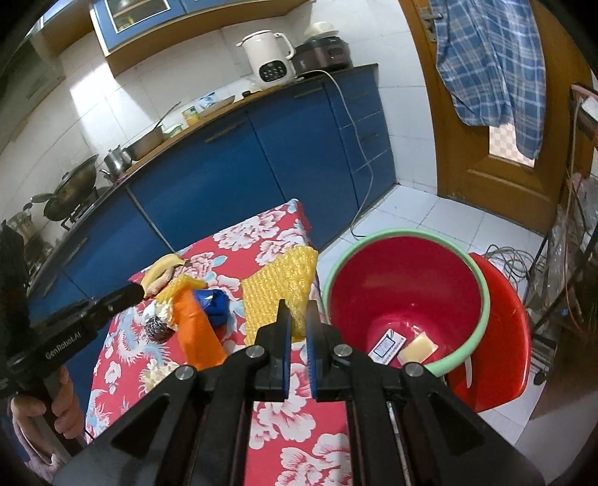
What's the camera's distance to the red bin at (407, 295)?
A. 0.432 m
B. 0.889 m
A. 0.432 m
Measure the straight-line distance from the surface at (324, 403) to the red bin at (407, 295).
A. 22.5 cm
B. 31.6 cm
B. 31.6 cm
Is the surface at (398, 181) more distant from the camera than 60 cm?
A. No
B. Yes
B. Yes
